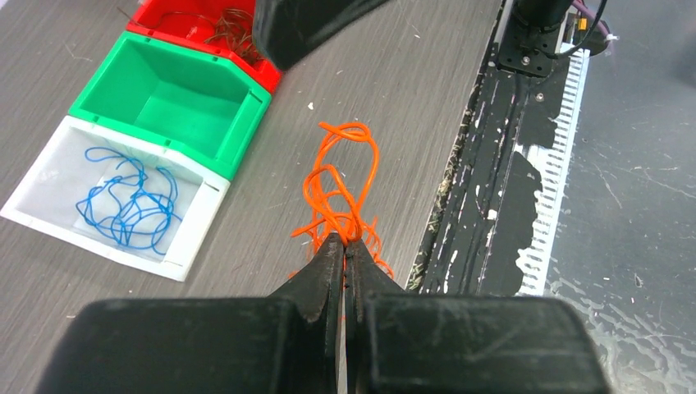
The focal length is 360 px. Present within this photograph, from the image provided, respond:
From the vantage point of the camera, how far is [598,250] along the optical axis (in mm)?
398

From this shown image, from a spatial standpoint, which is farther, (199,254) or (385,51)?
(385,51)

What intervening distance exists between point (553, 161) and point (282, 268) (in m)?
0.352

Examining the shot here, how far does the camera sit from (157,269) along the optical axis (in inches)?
13.92

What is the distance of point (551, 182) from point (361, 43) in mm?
310

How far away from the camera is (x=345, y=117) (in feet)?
1.512

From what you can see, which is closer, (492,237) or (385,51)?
(492,237)

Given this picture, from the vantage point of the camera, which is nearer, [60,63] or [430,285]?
[430,285]

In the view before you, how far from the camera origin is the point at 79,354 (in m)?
0.032

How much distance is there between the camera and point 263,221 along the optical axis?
1.378 ft

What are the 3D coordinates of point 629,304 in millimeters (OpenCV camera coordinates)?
(305, 114, 379)

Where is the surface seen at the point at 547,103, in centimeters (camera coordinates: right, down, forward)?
(26.1, -12.4, 45.8)

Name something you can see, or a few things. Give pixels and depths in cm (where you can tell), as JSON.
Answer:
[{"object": "orange cables", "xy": [343, 215]}, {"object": "white bin", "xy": [201, 226], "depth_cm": 38.4}, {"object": "blue cables", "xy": [130, 212]}, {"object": "desk", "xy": [410, 90], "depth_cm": 47.2}, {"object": "green bin", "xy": [149, 136], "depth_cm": 36.8}, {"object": "dark cables", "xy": [234, 25]}]

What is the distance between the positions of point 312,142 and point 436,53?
21.6cm

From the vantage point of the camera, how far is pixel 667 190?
41.8cm

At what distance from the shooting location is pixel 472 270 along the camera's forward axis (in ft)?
1.299

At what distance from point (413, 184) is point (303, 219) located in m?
0.139

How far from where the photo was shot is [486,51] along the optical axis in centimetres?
49.5
